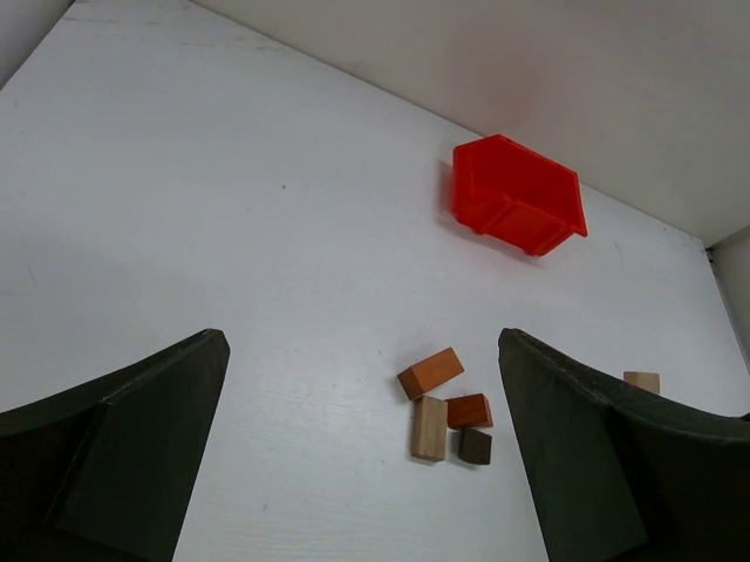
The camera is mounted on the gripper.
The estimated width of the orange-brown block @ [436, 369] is 3 cm.
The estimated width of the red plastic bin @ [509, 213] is 13 cm.
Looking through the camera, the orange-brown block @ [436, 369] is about 47 cm away.
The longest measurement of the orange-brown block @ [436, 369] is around 7 cm.
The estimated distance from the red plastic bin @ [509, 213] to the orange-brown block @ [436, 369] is 24 cm.
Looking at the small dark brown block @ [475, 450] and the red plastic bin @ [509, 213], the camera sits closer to the small dark brown block.
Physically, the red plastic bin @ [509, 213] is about 20 cm in length.
